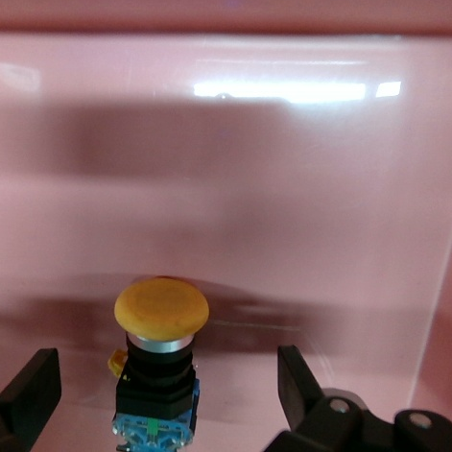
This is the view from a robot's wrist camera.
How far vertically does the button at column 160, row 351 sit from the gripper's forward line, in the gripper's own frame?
Up 0.008 m.
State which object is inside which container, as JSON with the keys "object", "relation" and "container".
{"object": "yellow push button", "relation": "in", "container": "pink bin"}
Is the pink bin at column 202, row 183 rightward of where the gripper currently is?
Yes.
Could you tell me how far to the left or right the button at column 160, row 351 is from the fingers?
Left 0.003 m.
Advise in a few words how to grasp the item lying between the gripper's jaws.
Grip gently around the black body.
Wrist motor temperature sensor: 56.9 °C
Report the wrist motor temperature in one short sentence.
The wrist motor temperature is 56.9 °C.
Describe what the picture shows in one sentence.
A yellow mushroom-head push button with a black body and a blue base lies in a glossy pink bin, with black gripper jaws visible at the lower edges.
